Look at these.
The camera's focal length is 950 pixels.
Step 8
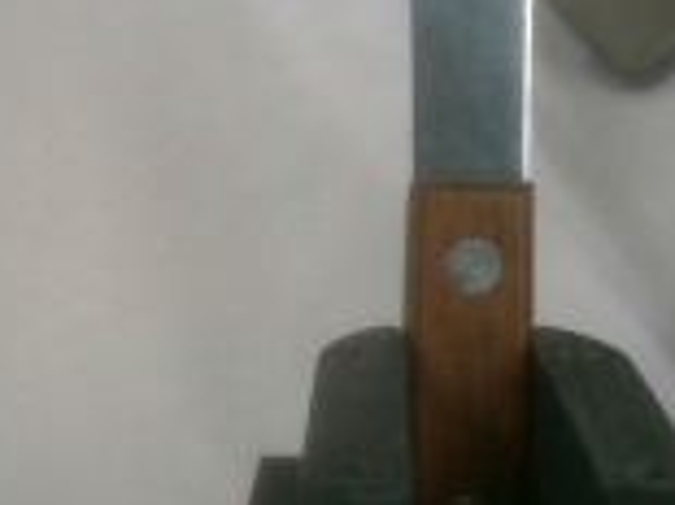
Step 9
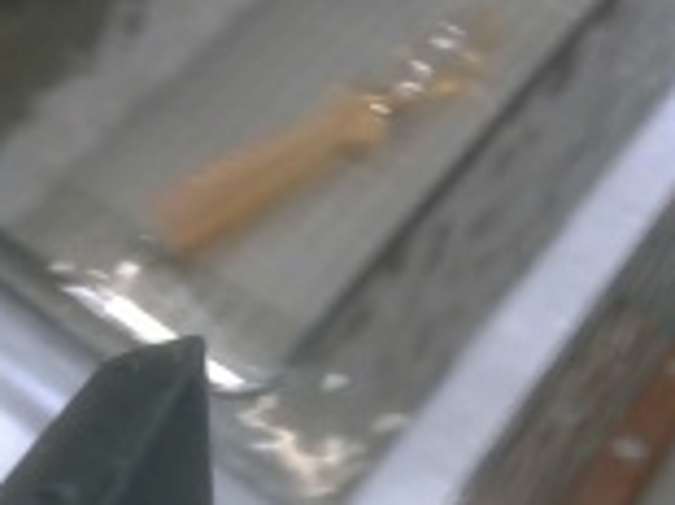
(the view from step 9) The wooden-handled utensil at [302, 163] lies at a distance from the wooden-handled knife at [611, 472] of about 13.5 centimeters.
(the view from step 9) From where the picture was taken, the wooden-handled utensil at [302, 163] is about 30.1 centimeters away.
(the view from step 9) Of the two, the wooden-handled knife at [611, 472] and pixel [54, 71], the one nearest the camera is the wooden-handled knife at [611, 472].
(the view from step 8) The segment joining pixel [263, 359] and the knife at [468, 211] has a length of 11.3 centimeters.
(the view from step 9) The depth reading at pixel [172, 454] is 8.1 centimeters.
